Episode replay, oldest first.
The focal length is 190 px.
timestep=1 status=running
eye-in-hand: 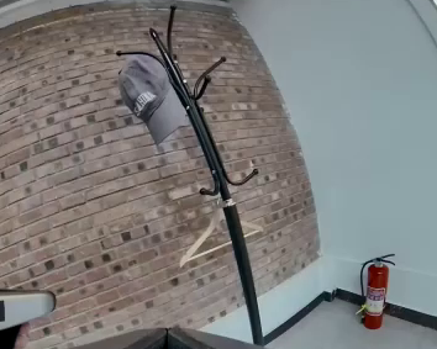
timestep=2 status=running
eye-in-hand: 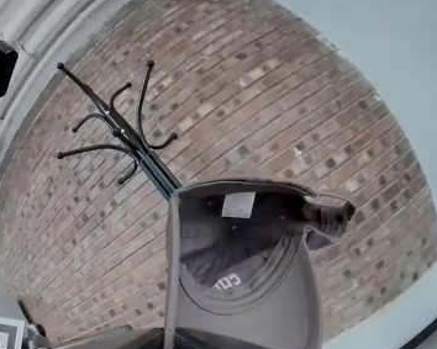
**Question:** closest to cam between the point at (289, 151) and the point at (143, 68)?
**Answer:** the point at (289, 151)

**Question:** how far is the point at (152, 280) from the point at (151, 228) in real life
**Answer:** 0.26 meters

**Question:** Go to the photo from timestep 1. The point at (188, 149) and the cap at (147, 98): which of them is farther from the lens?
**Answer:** the point at (188, 149)

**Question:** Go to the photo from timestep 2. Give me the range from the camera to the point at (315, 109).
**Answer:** 0.81 meters

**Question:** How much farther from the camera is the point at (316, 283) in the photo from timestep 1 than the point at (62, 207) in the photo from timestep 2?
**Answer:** 0.43 meters

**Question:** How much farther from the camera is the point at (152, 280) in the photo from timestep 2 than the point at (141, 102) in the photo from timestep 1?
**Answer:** 0.26 meters

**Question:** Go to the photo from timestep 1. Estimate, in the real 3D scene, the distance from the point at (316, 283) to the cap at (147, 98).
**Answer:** 1.61 meters

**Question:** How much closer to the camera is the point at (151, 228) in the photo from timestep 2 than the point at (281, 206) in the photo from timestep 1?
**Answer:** 0.48 meters

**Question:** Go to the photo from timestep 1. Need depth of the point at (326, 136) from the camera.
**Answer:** 1.30 meters

